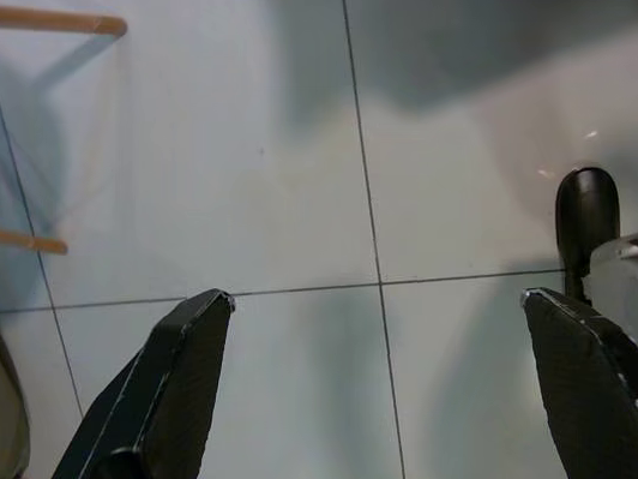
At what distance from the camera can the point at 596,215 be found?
539 millimetres

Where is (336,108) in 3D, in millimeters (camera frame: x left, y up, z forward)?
(-24, 172, 644)

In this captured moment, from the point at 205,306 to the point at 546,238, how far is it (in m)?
0.586

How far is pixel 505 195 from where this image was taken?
1.959 ft

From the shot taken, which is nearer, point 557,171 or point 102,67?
point 557,171

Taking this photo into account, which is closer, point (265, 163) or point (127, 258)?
point (265, 163)

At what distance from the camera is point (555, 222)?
58.7 centimetres

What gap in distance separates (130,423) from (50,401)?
39.21 inches

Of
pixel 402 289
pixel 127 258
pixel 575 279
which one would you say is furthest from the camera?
pixel 127 258

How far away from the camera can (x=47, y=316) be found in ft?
2.875

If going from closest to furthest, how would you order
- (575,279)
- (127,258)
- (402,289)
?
(575,279) → (402,289) → (127,258)

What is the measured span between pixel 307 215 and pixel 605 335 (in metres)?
0.610

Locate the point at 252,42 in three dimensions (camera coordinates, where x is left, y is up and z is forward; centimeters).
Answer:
(8.8, 26.4, 66.5)

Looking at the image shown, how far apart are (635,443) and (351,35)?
626 millimetres

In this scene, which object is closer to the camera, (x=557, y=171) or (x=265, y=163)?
(x=557, y=171)

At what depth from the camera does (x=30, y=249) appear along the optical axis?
84.3 cm

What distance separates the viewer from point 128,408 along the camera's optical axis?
0.236ft

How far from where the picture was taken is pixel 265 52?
661 millimetres

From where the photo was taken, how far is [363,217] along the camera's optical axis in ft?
2.155

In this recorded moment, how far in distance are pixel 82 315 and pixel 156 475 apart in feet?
2.909

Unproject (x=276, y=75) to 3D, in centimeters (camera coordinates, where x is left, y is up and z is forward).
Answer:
(5.6, 22.1, 66.2)

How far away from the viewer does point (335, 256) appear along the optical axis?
0.682 meters

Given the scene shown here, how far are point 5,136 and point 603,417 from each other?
38.72 inches
